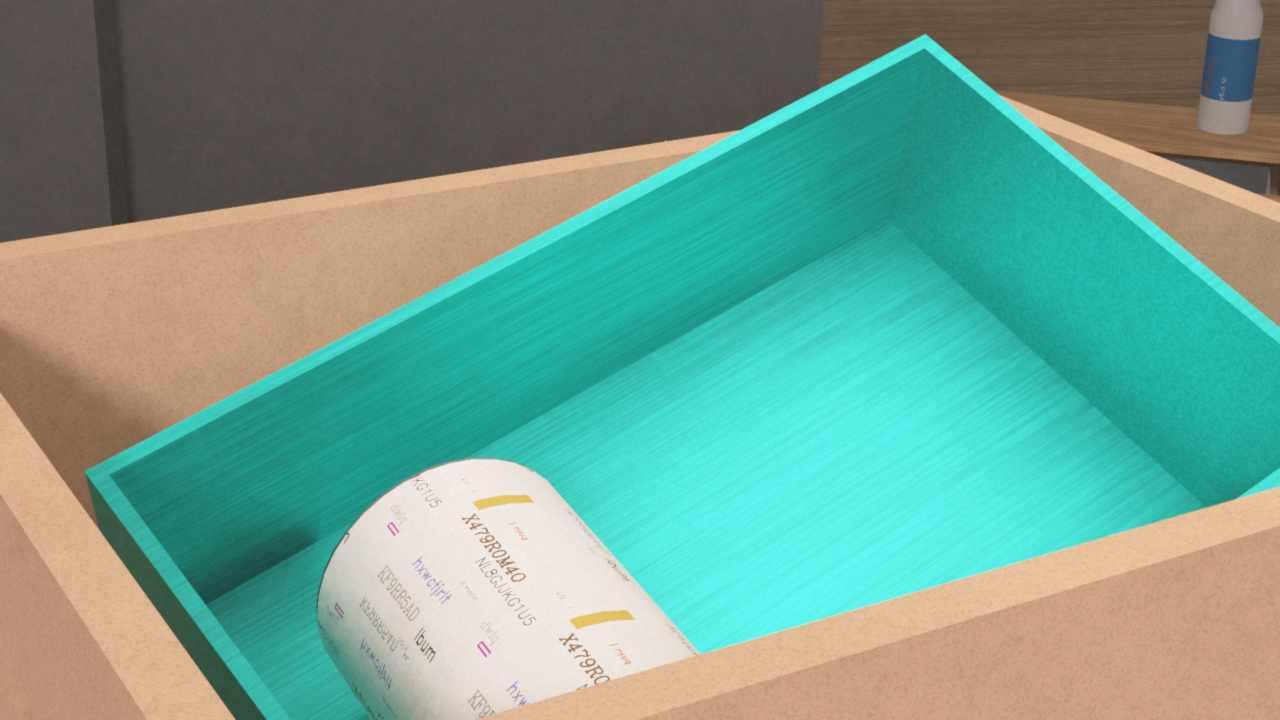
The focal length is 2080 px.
Q1. If I'm looking through this camera, how far away is the point at (898, 505)?
[A] 90 cm
[B] 62 cm
[C] 43 cm
A1. B

Q2. Estimate how far from the lens the point at (489, 450) is.
[A] 133 cm
[B] 63 cm
[C] 29 cm
[D] 14 cm
A2. B

Q3. Would the point at (1268, 259) be more than 100 cm from the camera in this shot?
[A] Yes
[B] No
A3. B

Q4. Say whether the point at (1055, 652) is located less than 30 cm from the camera that shot this.
[A] Yes
[B] No
A4. B

Q5. Is the point at (42, 606) less than 50 cm from the camera?
[A] No
[B] Yes
A5. B

Q6. What depth would a depth sensor at the camera report for the point at (835, 31)?
[A] 782 cm
[B] 494 cm
A6. B

Q7. what is distance of the point at (184, 206) to the camera
[A] 80 cm
[B] 118 cm
A7. A

